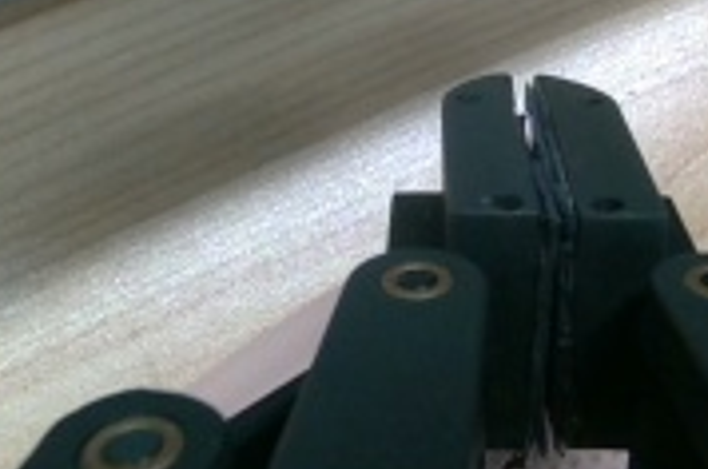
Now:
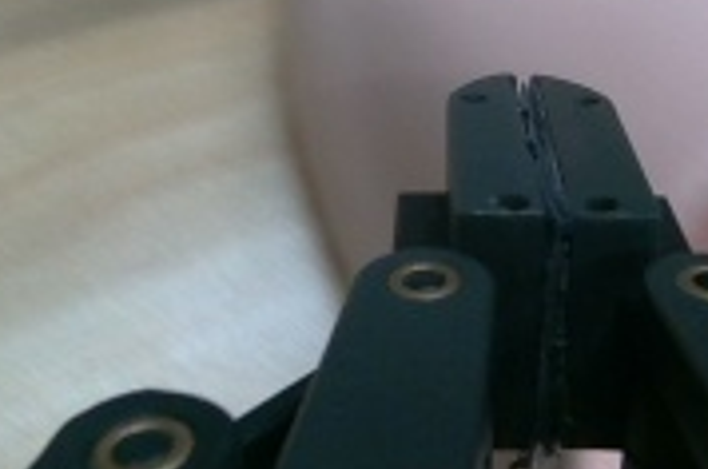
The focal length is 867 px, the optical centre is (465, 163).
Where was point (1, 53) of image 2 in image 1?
out of view
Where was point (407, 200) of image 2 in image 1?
on the gripper
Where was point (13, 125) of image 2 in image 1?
out of view
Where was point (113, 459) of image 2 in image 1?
on the gripper
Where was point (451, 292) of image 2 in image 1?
on the gripper
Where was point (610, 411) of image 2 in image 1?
on the gripper
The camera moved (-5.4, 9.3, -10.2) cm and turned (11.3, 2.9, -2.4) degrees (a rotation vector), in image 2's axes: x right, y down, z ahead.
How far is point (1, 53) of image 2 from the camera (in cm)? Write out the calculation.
In image 1: out of view, so can't triangulate
Depth by eye ≈ 17.8 cm
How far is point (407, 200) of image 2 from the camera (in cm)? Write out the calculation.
In image 1: it moves with the camera, so can't triangulate
Depth by eye ≈ 9.6 cm
